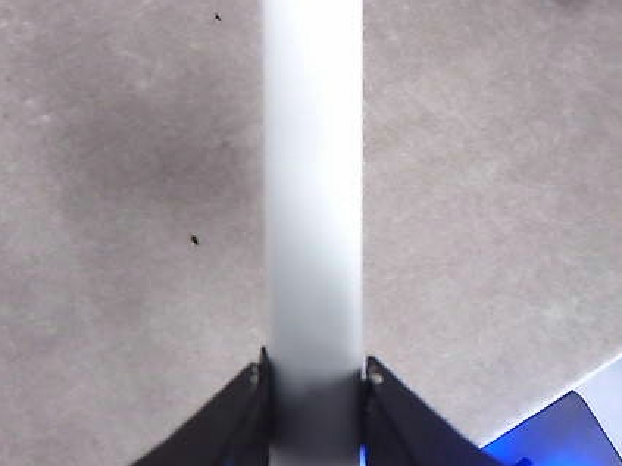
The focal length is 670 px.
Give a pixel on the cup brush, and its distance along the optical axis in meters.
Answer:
(312, 156), 0.115 meters

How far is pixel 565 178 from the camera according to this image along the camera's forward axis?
0.352 m

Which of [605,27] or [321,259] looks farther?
[605,27]

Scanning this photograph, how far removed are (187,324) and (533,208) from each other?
18.5 cm

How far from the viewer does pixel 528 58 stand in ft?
1.211

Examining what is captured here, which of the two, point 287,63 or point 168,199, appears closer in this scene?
point 287,63

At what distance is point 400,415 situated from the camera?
0.337 feet

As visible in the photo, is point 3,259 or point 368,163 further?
point 368,163

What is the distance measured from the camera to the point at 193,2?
0.356m

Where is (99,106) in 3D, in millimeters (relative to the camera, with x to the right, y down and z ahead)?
(-106, -63, 336)

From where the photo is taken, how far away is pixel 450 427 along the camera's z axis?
0.325 ft

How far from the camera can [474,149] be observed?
35.1 centimetres

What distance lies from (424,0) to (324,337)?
11.78 inches

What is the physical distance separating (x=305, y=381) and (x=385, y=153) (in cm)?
24.0

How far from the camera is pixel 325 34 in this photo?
0.371 ft

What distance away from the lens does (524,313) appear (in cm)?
33.1

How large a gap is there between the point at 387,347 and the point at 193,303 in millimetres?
95

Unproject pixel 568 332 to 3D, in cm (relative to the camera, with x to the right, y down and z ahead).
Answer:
(12.8, 5.0, 33.1)
